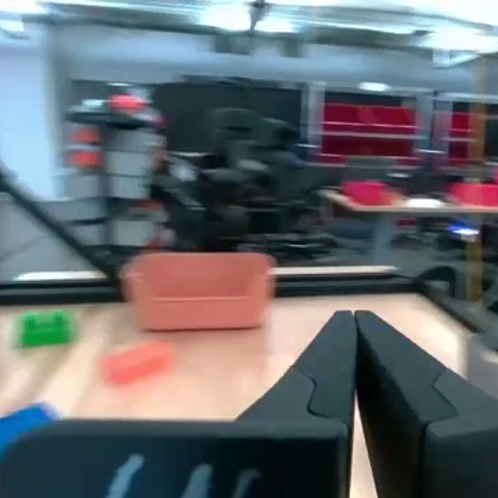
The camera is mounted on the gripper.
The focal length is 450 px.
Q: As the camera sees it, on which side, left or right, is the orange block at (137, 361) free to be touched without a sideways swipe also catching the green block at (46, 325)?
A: Right.
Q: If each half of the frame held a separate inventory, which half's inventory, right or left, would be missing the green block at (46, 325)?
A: Right.
